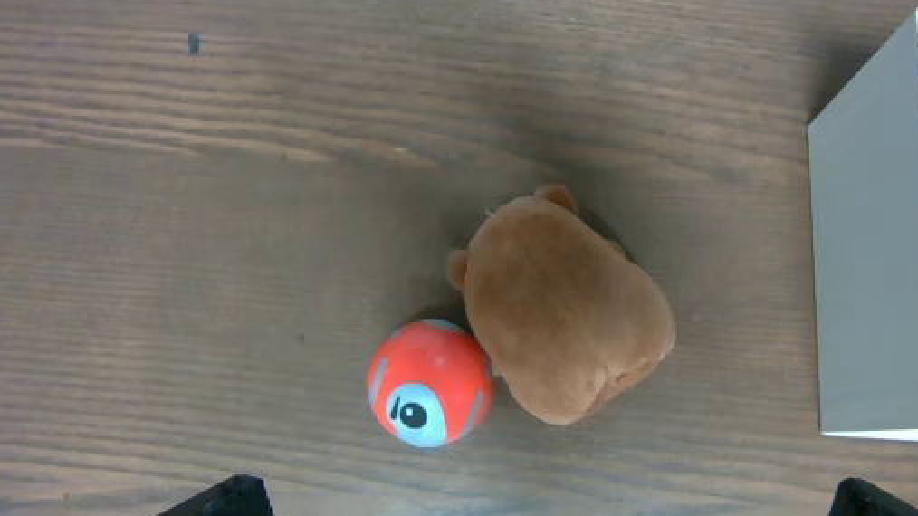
Drawing a vertical line through the brown plush toy, how many of the orange ball and the brown plush toy lie strictly to its right in the picture: one or none?
none
As the camera sees it, are both 'the gripper isn't left of the orange ball' and 'the orange ball isn't right of the gripper' true?
yes
